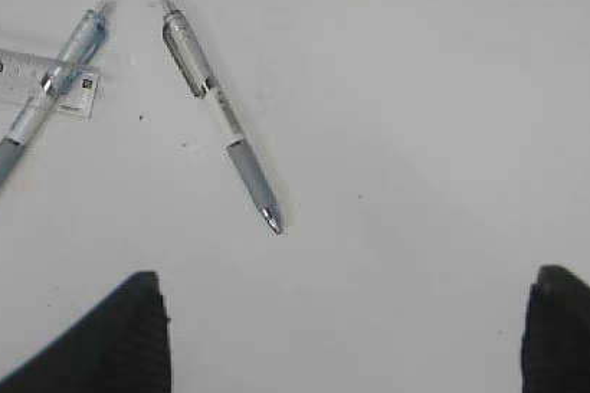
From the jaws, how far left or right is the grey pen at pixel (179, 38)?
Looks like 3.4 inches to the left.
The grey pen at pixel (179, 38): still ahead of the fingertips after they advance 8.7 inches in the direction they face? Write 1 for yes and 0 for no.
1
